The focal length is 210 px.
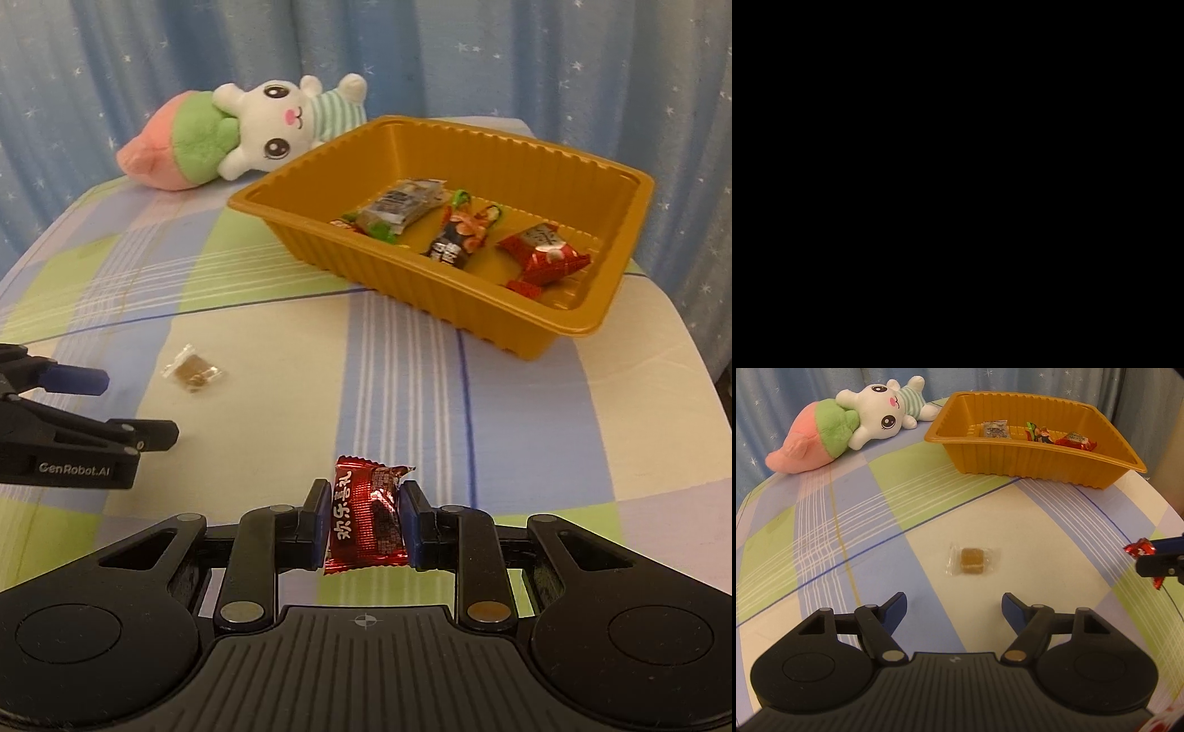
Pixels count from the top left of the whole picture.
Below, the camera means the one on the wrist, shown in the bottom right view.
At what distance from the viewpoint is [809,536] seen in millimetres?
234

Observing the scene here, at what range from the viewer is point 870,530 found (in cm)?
22.8

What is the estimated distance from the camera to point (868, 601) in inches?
7.09

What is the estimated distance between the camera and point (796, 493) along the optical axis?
30.0cm

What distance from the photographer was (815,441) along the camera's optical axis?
0.859ft

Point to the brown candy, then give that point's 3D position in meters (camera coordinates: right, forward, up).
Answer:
(972, 558), at (0.015, 0.186, -0.011)

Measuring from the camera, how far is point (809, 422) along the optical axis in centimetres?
24.5

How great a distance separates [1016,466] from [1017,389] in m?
0.704

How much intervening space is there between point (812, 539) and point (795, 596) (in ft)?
0.264

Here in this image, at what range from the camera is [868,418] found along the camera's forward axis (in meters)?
0.303

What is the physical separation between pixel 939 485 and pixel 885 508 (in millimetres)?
74

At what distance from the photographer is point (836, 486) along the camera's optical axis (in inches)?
11.31

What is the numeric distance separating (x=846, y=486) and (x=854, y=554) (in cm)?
13.5

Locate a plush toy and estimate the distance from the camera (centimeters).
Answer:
[848,427], 29.3 centimeters

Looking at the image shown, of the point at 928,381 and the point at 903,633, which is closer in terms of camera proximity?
the point at 903,633

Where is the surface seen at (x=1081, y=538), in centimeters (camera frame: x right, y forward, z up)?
(13.6, 19.6, 0.8)

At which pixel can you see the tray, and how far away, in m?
(1032, 460), 0.214 m

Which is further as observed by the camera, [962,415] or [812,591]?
[962,415]

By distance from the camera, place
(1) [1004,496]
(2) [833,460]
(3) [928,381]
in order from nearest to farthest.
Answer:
1. (1) [1004,496]
2. (2) [833,460]
3. (3) [928,381]

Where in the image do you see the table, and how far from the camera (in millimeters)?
(1016,514), 222 millimeters

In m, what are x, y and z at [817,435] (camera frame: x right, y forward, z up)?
(-0.231, 0.258, 0.184)
